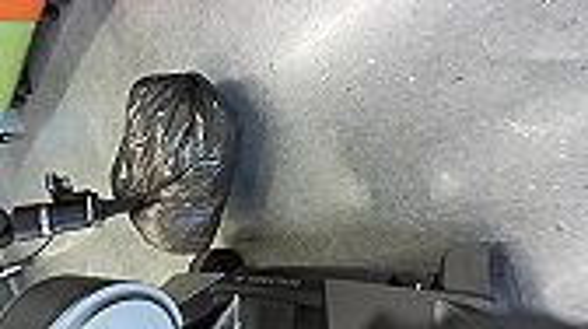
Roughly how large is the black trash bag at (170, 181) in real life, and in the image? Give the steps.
True size ≈ 33.3 cm
Opposite edges: (161, 246), (186, 76)
Size in pixels = √((186 - 161)² + (246 - 76)²) = 172 px
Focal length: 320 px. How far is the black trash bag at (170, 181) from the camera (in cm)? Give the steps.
Distance = focal length × true size / size in pixels = 320 × 33.3 / 172 = 62.0 cm
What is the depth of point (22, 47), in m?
1.037
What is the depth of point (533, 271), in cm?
44.4
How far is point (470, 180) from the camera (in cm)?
46.6
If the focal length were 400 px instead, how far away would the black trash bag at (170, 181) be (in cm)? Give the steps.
Distance = focal length × true size / size in pixels = 400 × 33.3 / 172 = 77.4 cm
